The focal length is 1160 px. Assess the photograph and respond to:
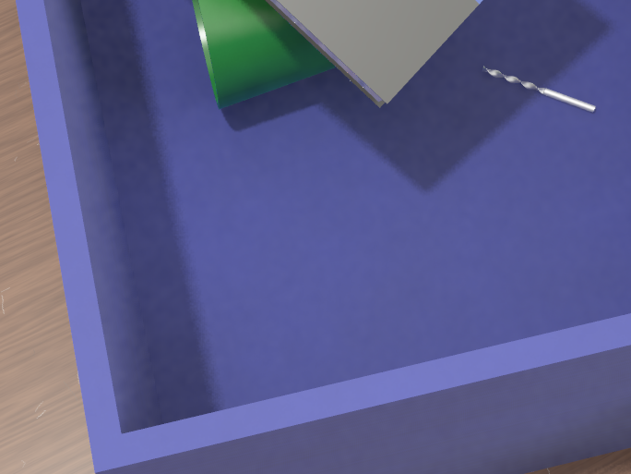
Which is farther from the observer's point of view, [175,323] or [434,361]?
[175,323]

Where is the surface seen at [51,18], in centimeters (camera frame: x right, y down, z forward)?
(-9.5, -7.8, 41.7)

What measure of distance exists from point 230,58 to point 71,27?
0.070 metres

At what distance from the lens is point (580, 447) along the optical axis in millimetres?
482

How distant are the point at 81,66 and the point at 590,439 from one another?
268 millimetres

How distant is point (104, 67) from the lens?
58.8cm

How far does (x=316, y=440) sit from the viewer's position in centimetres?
36.5

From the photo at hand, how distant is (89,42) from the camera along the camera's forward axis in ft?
1.950

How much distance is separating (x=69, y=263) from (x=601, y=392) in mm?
184

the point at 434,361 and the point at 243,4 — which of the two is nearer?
the point at 434,361

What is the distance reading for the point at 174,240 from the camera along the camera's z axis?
549mm

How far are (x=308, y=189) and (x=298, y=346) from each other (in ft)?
0.259

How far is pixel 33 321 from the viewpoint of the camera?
536 millimetres

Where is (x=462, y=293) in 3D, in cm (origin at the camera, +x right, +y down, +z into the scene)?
(6.8, 2.6, 53.7)

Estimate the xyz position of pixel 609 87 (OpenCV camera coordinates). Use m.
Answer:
(0.146, -0.074, 0.581)

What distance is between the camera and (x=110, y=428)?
1.122 ft

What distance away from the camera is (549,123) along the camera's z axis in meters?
0.573

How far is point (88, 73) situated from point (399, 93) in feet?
0.503

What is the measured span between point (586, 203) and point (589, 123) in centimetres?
4.4

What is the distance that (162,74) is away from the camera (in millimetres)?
586
